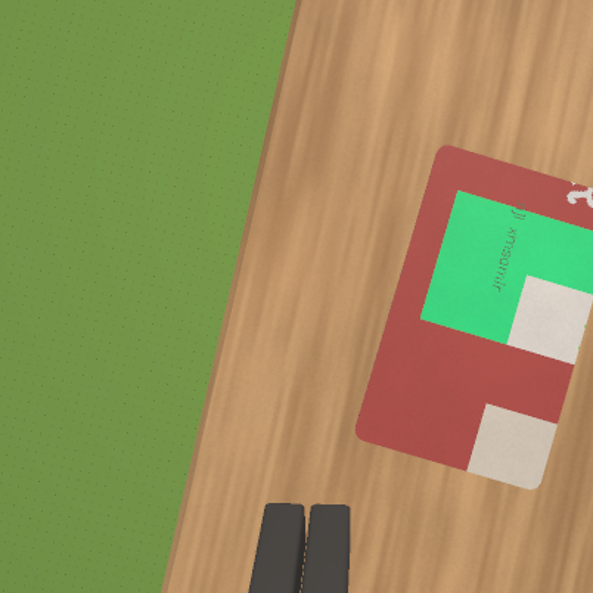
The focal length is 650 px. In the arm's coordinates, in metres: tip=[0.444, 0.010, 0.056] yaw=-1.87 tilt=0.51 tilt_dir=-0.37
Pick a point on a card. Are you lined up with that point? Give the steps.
Card: at (487, 317)
Where the gripper would land: (322, 426)
Offset right in the image ≈ 0.046 m
Offset up in the image ≈ 0.031 m
Image right, in the arm's axes = (cos(yaw), sin(yaw)) = (cos(-1.87), sin(-1.87)) = (-0.295, -0.956)
Image up, in the arm's axes = (-sin(yaw), cos(yaw)) = (0.956, -0.295)
Move = offset right × image right + offset up × image up = 0.046 × (-0.295, -0.956) + 0.031 × (0.956, -0.295) = (0.016, -0.053) m
Goal = tip + move = (0.444, 0.010) + (0.016, -0.053) = (0.460, -0.043) m
Length of the move = √(0.016² + (-0.053)²) = 0.055 m
Lined up (within 0.02 m)? 0.055 ≥ 0.02, so no
